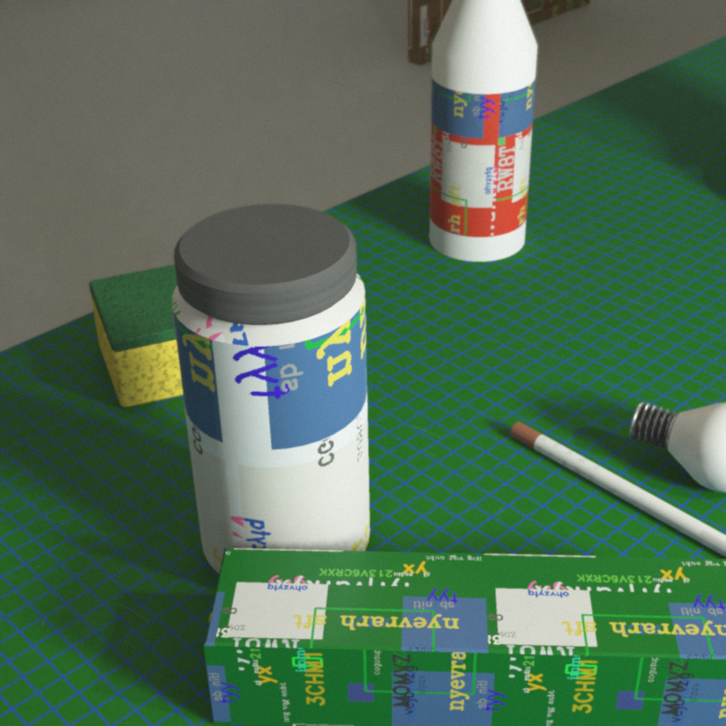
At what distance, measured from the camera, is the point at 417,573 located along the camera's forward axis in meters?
0.40

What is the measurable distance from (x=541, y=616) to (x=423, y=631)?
1.52 inches

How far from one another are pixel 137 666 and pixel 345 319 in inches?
5.73

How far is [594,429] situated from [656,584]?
14.2 cm

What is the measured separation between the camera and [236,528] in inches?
16.84

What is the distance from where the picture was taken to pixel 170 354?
54.1cm

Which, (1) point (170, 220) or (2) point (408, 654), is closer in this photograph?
(2) point (408, 654)

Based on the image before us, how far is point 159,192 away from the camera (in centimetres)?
246.6

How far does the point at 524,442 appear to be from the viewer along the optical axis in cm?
51.9

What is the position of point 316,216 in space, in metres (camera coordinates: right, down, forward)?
(-0.016, -0.050, 0.410)

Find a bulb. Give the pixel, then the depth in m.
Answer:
(687, 439), 0.482 m

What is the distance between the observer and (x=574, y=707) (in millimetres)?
384

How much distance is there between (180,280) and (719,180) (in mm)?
456

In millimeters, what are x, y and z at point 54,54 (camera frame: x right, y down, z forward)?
(-825, -826, 3182)

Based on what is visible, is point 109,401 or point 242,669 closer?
point 242,669

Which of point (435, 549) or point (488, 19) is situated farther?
point (488, 19)

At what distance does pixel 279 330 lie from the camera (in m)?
0.38

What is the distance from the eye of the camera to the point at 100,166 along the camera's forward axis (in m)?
2.58
